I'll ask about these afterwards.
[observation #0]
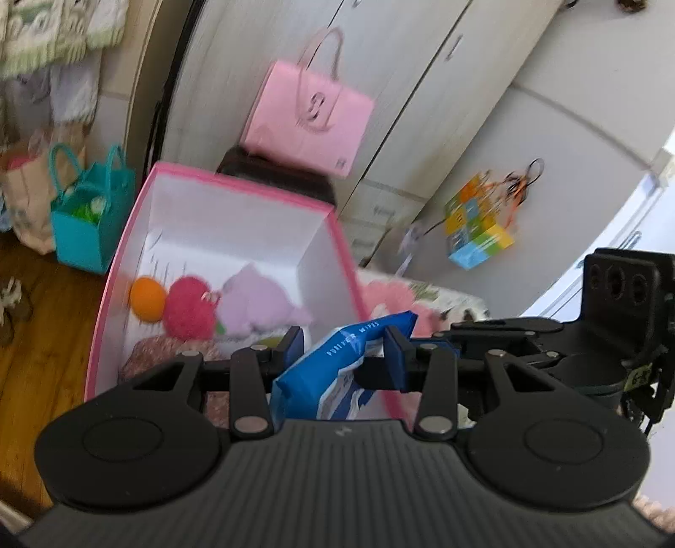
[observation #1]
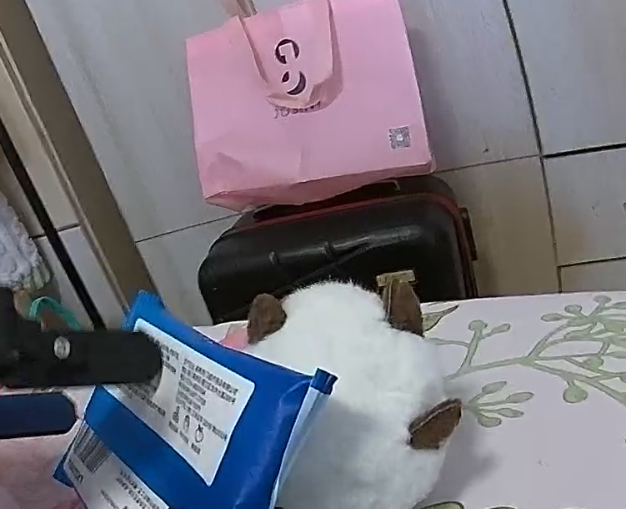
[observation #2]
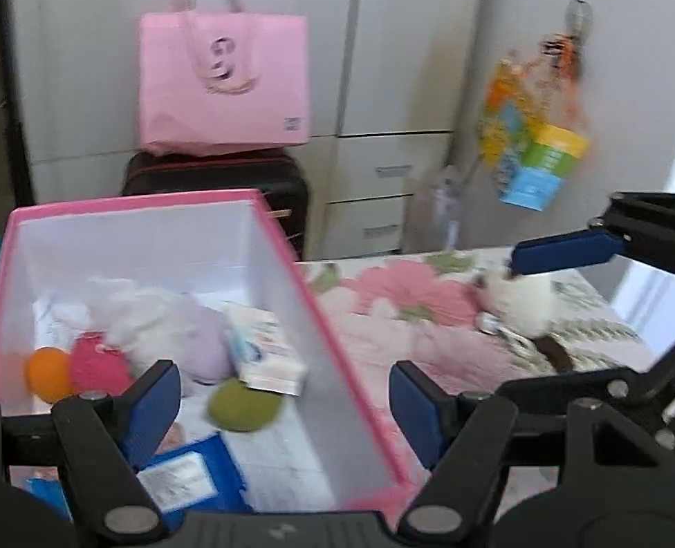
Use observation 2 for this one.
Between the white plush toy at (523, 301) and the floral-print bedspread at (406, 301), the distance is 12 cm.
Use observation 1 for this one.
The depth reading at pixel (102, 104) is 97 cm.
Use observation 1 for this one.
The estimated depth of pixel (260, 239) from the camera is 83 cm.
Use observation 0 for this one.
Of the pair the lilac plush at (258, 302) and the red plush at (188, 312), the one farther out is the lilac plush.
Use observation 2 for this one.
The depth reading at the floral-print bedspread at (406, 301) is 52 cm.
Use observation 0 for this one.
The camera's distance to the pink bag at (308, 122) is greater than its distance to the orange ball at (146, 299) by 56 cm.
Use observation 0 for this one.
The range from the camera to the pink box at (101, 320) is 14 cm.
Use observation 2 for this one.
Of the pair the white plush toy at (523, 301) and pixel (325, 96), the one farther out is pixel (325, 96).
